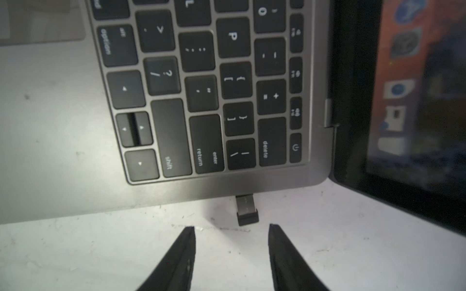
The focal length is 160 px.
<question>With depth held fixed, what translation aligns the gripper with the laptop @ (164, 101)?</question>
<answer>4 centimetres left, 7 centimetres up</answer>
